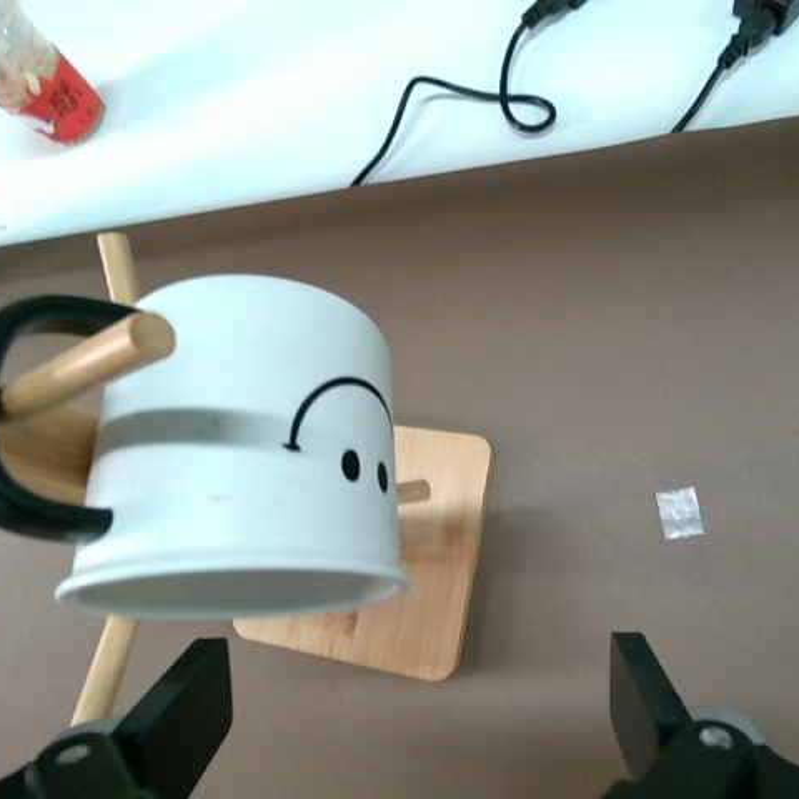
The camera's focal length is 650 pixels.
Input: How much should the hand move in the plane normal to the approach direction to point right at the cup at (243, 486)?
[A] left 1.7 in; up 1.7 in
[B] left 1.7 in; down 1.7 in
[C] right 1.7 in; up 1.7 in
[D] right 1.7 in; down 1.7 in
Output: A
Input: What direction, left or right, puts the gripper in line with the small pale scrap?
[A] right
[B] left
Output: A
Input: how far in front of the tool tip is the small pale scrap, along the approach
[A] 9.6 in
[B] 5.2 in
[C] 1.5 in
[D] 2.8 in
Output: A
